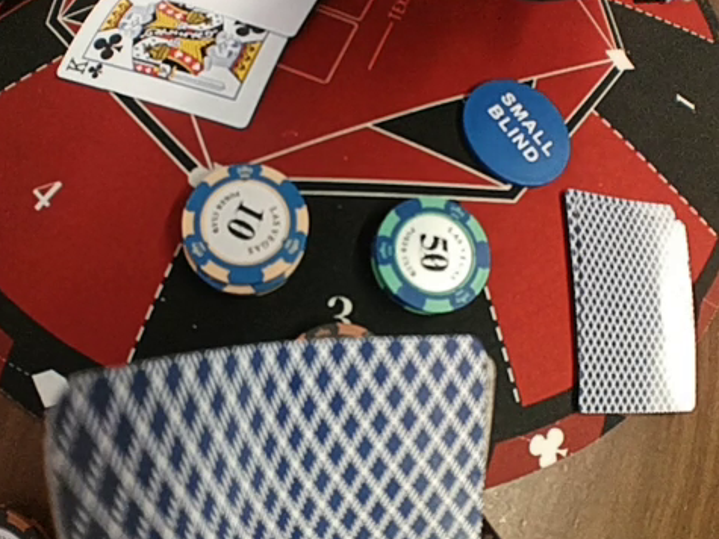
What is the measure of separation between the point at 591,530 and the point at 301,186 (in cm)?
17.0

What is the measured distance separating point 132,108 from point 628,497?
24.5 centimetres

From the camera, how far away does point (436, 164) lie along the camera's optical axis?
0.611ft

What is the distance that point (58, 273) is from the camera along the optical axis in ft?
0.504

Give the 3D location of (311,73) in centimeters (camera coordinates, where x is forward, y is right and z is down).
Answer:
(18.7, -1.9, -7.6)

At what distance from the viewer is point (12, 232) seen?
0.153 meters

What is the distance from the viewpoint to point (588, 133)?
20.4 cm

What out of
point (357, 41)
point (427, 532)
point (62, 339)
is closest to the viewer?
point (427, 532)

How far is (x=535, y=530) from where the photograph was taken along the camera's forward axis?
0.162 meters

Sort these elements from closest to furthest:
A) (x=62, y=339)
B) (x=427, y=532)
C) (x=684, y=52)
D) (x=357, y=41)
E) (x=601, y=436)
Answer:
(x=427, y=532), (x=62, y=339), (x=601, y=436), (x=357, y=41), (x=684, y=52)

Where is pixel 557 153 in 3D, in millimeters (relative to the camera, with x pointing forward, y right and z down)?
(194, 81, -47)

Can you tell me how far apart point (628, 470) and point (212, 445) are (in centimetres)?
18.7

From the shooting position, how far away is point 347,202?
0.177 m

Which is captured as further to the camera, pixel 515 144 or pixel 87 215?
pixel 515 144

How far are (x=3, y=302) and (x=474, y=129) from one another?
18.5 centimetres

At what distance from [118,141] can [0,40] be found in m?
0.087

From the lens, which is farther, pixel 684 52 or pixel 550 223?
pixel 684 52

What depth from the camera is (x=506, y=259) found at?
7.16 inches

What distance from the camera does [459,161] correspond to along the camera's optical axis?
0.188 m

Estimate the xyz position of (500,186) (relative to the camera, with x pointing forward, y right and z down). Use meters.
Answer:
(0.189, 0.054, -0.032)

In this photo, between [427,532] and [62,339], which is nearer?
[427,532]

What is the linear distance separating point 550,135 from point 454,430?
165mm

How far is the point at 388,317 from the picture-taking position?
169 millimetres
